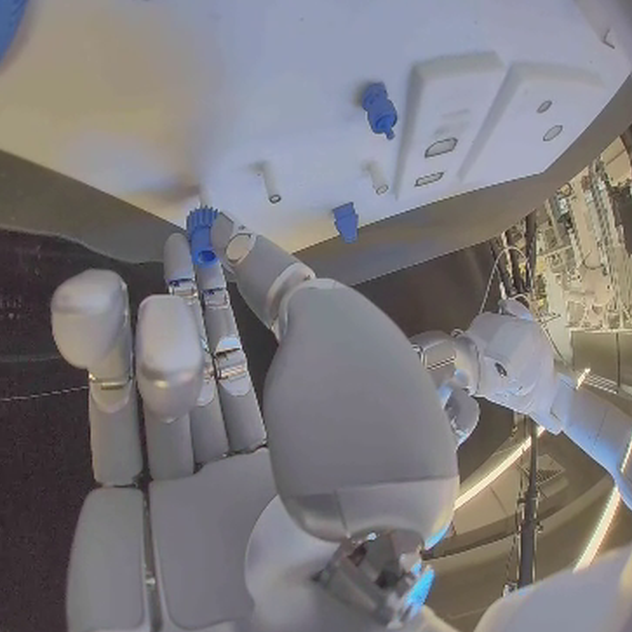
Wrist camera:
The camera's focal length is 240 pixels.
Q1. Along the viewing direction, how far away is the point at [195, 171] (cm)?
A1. 10.6 cm

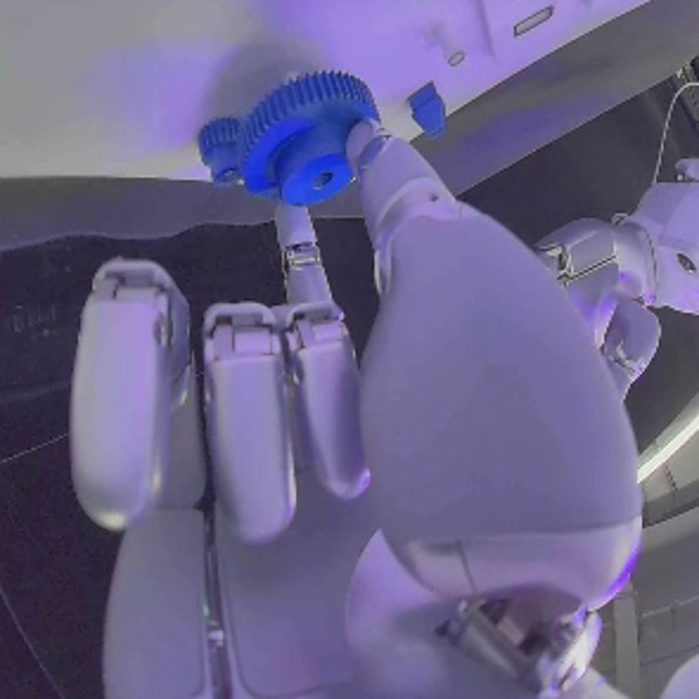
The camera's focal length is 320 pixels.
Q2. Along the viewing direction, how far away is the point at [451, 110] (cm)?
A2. 20.5 cm

